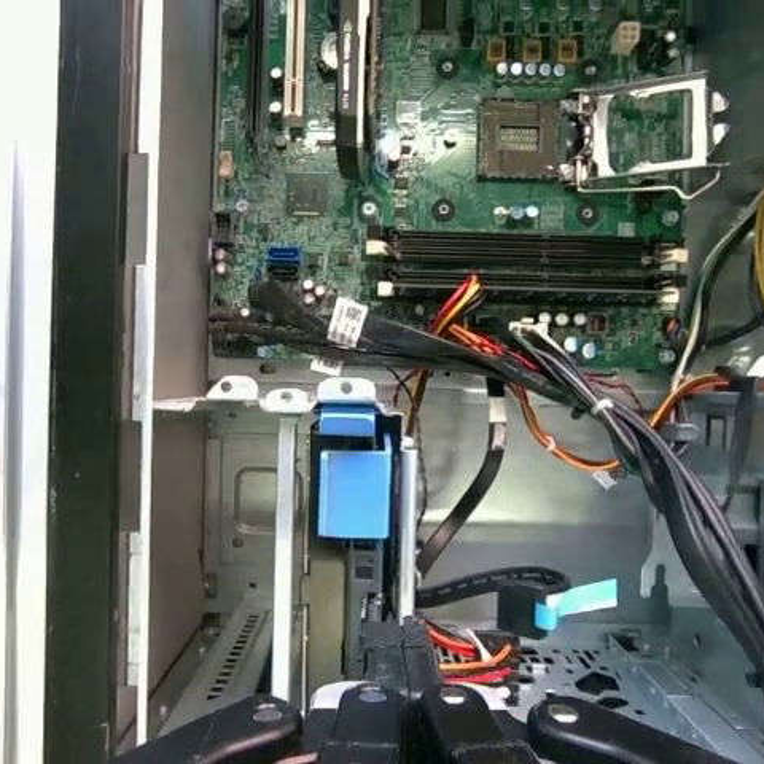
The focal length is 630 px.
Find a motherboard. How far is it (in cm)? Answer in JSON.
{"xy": [401, 139], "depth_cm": 32.8}
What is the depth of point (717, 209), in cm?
33.5
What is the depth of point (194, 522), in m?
0.320
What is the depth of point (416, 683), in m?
0.119
